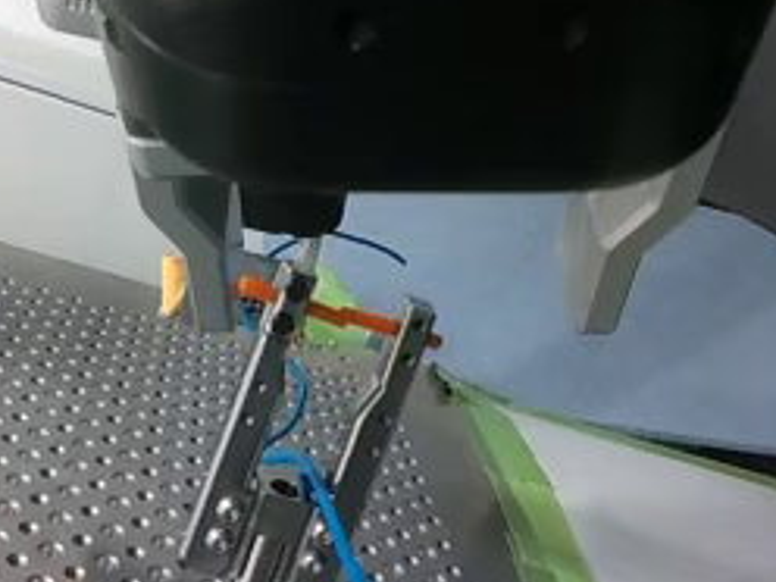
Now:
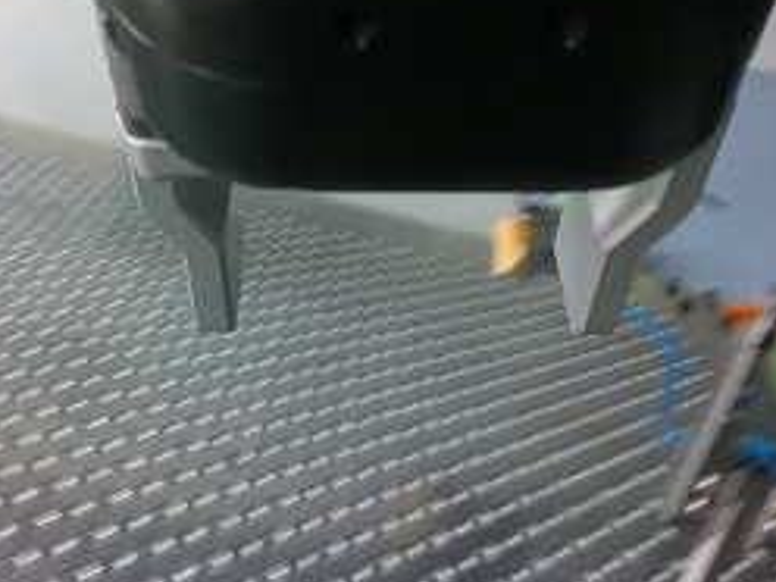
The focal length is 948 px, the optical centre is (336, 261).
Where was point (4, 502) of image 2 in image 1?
out of view
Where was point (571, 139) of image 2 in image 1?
on the gripper
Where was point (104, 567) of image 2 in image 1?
out of view
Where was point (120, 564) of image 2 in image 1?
out of view
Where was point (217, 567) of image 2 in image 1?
out of view
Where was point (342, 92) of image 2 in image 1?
on the gripper
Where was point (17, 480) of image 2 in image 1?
out of view
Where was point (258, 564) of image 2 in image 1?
out of view
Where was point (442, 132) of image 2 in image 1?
on the gripper
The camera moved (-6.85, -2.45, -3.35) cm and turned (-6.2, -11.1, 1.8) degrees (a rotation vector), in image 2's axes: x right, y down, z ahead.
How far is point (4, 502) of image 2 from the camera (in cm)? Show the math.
In image 1: out of view, so can't triangulate
Depth by eye ≈ 32.7 cm
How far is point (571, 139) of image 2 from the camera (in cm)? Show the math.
In image 1: it moves with the camera, so can't triangulate
Depth by eye ≈ 9.4 cm
